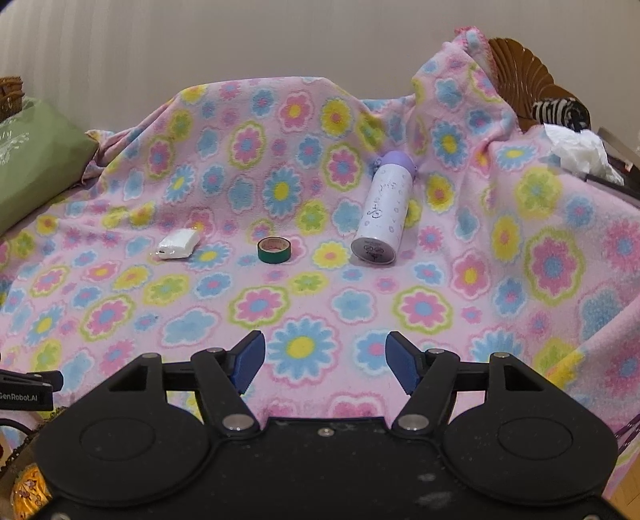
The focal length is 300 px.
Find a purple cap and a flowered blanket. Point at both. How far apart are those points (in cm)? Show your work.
Purple cap: at (392, 157), depth ≈ 45.0 cm
Flowered blanket: at (519, 259), depth ≈ 26.3 cm
Offset in the image plane ≈ 19.0 cm
Depth offset = 45.0 - 26.3 = 18.7 cm
Distance = √(offset in the image plane² + depth offset²) = √(19.0² + 18.7²) = 26.7 cm
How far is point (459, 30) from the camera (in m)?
0.39
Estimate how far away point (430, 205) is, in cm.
44.9
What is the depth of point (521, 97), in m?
0.43
